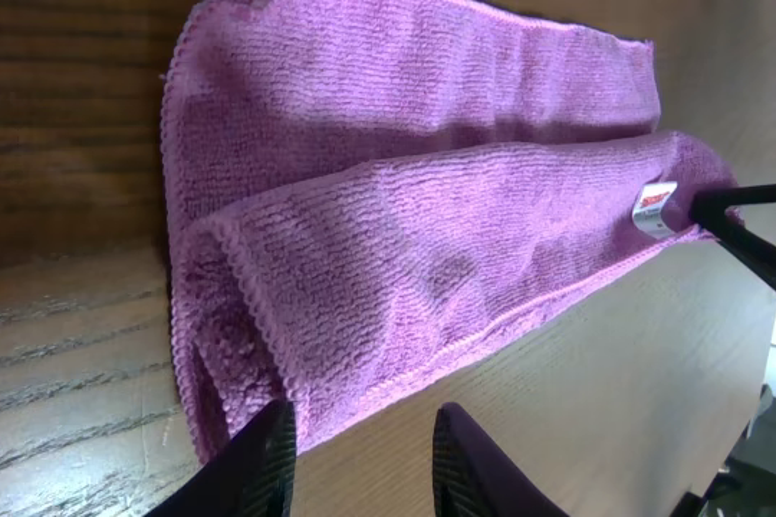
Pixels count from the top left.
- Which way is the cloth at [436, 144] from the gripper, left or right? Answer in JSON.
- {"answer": "right"}
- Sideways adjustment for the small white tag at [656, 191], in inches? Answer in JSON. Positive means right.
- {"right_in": 6.2}
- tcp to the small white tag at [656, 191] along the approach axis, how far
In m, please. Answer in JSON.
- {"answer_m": 0.167}
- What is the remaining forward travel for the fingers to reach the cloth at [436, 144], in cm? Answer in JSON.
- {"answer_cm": 9.9}
